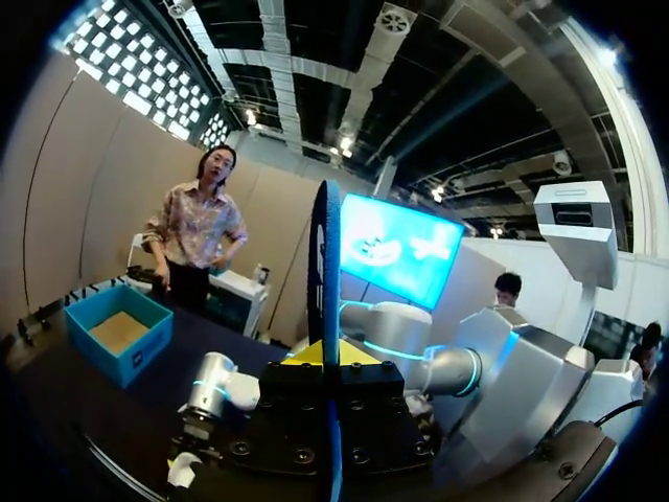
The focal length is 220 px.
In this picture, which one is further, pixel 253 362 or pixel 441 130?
pixel 441 130

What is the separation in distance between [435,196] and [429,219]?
6558 millimetres

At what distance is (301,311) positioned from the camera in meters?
2.28

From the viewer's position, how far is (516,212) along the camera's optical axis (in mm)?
4990

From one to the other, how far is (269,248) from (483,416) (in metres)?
2.26

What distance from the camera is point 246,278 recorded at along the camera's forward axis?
6.924ft

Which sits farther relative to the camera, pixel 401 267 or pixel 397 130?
pixel 397 130

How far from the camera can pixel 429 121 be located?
3.84m

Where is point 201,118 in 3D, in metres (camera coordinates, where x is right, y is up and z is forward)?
(-4.452, 4.634, 5.421)

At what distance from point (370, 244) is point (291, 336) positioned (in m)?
1.34

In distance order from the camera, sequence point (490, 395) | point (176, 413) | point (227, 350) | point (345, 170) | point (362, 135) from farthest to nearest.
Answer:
point (345, 170), point (362, 135), point (227, 350), point (176, 413), point (490, 395)

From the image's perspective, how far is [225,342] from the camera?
35.34 inches

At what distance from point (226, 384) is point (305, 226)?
6.333 ft

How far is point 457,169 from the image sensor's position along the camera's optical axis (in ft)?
16.99

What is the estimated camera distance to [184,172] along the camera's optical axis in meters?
2.10

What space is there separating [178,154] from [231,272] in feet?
5.26

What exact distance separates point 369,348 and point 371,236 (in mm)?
1421

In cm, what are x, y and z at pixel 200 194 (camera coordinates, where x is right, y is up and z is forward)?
(-74.8, 34.8, 105.1)

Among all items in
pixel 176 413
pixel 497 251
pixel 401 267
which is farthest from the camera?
pixel 497 251

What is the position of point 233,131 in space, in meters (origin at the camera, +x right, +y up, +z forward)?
(-4.129, 5.177, 7.470)

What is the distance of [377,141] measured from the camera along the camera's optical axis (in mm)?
5656

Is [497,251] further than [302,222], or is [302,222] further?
[497,251]

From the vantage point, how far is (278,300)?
227.1 centimetres
